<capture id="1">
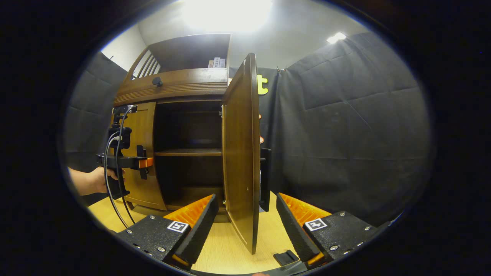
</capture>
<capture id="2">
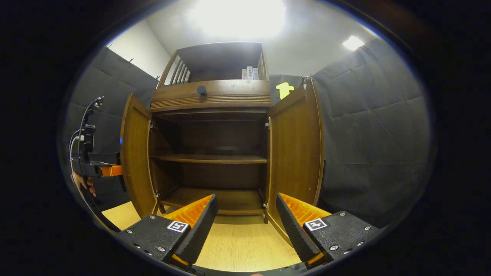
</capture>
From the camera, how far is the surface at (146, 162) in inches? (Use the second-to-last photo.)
11.9
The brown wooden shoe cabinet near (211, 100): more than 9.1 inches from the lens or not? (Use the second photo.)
yep
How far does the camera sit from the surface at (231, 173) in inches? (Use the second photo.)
31.5
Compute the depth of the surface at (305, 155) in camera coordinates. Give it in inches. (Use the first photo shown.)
29.9
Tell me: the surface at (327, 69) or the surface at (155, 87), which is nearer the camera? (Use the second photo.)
surface at (327, 69)
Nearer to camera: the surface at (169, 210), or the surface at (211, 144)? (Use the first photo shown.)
surface at (169, 210)
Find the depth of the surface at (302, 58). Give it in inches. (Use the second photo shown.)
47.0
